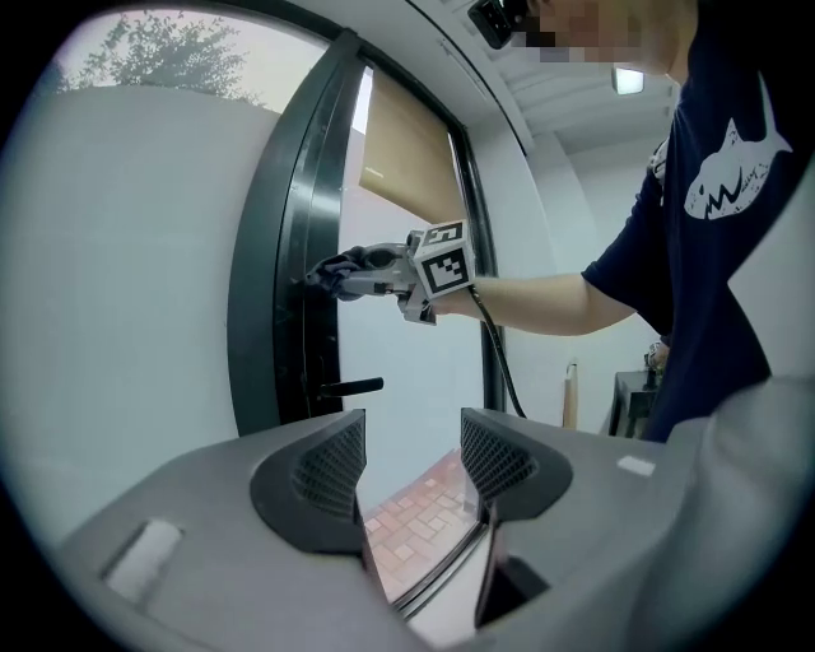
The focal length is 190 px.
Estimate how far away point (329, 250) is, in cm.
34.5
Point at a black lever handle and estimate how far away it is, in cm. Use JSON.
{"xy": [354, 386], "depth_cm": 30.9}
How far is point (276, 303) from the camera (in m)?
0.25
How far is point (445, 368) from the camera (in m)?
0.63
